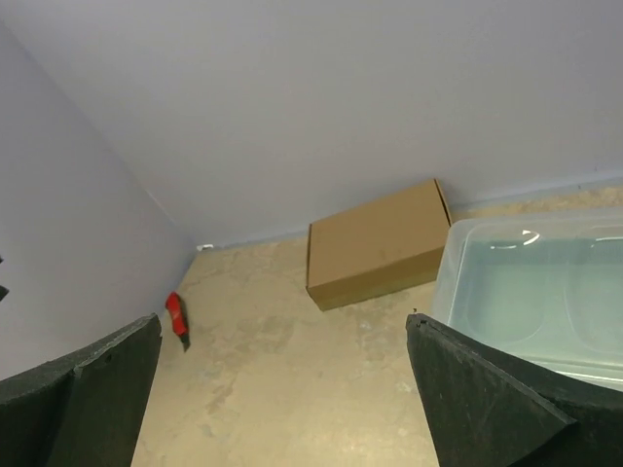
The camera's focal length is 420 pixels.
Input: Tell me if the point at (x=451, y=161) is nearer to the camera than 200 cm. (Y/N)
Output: Y
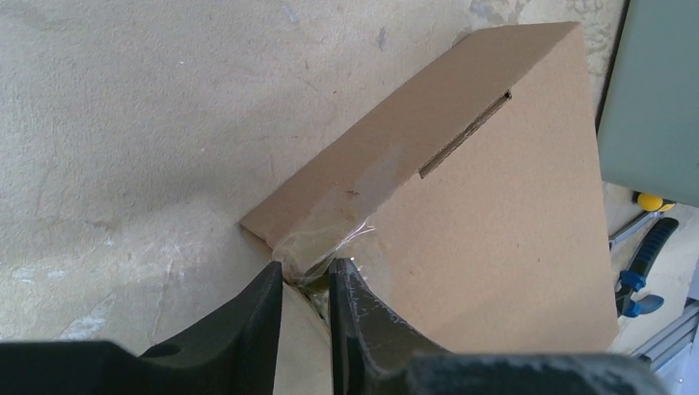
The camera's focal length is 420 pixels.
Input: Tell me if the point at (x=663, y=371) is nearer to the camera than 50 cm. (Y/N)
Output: N
